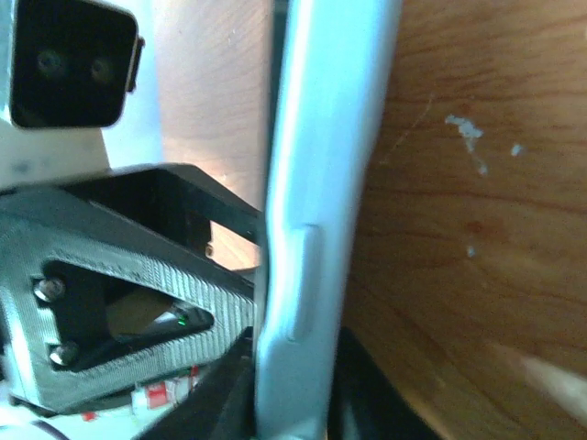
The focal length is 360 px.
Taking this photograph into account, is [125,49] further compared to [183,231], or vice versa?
[183,231]

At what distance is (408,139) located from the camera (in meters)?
0.09

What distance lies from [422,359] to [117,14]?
5.76 inches

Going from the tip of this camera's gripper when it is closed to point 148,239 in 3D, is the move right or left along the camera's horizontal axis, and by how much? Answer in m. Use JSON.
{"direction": "left", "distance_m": 0.042}

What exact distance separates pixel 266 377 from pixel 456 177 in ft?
0.18

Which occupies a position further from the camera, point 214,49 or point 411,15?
point 214,49

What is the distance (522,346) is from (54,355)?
0.401 ft

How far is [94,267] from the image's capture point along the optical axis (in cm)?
9.7

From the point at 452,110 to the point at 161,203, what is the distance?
0.406 feet

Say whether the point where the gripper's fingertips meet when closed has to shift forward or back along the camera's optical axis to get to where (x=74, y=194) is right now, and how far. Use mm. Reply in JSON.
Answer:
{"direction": "forward", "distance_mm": 23}

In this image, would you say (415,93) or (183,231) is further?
(183,231)

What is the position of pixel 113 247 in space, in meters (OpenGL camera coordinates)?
(-0.048, -0.008, -0.095)

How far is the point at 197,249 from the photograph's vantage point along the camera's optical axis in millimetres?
161

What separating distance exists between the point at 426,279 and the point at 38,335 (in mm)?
110

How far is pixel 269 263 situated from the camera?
0.06 m

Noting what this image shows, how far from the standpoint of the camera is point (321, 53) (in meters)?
0.05

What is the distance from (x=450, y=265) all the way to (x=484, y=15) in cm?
5.0

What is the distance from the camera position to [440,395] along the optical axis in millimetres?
87

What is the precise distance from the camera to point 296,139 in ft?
0.18

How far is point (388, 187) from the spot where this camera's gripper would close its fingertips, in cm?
4.7

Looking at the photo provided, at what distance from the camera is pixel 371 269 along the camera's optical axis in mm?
107

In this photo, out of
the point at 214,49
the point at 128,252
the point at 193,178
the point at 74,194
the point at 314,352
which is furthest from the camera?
the point at 214,49

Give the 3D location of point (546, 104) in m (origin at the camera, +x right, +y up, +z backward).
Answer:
(0.041, 0.019, -0.058)

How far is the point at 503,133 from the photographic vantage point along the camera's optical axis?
65 mm

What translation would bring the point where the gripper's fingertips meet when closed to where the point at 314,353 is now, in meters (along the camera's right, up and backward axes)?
(0.002, 0.009, 0.032)

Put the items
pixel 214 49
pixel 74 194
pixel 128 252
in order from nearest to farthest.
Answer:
1. pixel 128 252
2. pixel 74 194
3. pixel 214 49

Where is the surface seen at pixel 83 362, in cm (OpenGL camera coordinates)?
(-6.5, -4.5, -11.0)
